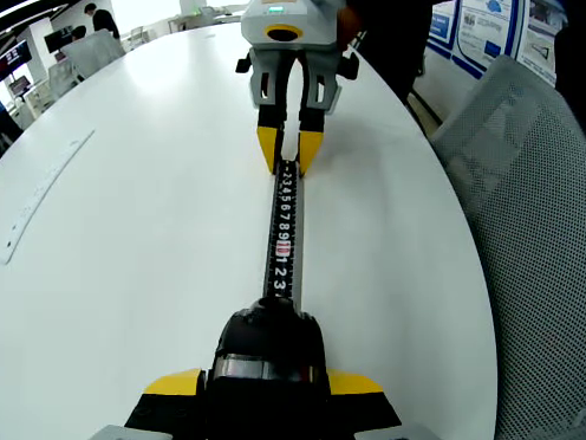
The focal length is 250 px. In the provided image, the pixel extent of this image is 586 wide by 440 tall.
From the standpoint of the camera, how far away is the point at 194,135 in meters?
0.311

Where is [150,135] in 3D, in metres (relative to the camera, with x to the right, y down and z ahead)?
(-0.209, -0.134, 0.320)

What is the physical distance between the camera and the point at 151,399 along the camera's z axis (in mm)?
63

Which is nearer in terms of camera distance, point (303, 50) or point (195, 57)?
point (303, 50)

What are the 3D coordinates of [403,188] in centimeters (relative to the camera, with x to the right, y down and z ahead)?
(12.1, -3.7, 25.7)

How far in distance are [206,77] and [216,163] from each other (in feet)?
1.147

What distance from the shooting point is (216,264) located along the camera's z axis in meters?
0.192

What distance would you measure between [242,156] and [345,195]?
123mm

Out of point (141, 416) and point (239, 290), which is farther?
point (239, 290)

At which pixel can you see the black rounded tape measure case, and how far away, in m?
(267,389), 0.067 m

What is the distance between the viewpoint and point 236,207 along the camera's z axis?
0.229 meters

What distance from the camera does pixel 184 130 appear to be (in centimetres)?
32.1

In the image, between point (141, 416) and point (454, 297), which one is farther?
point (454, 297)

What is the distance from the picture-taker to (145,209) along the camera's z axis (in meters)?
0.227

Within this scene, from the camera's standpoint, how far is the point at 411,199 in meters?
0.248

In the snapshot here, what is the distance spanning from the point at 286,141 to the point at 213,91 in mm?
232

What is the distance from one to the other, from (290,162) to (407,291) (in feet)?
0.541

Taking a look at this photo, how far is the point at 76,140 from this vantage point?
349 millimetres
